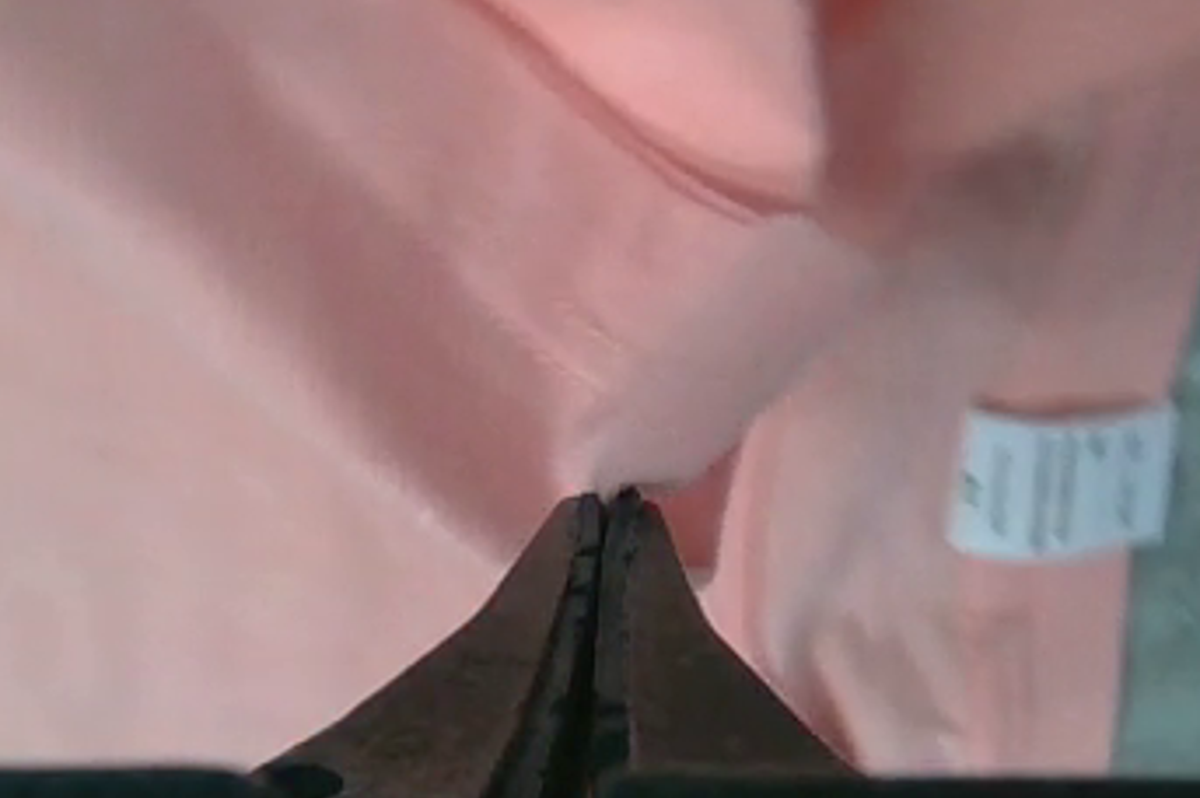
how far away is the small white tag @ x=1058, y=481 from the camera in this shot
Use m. It's 0.223 metres away.
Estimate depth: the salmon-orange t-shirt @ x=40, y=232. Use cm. Looks like 23.0 centimetres.
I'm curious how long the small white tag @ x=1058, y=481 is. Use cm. My estimate is 3.5 centimetres.
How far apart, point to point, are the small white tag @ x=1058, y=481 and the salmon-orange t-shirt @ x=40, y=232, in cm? Just about 17.3 centimetres.
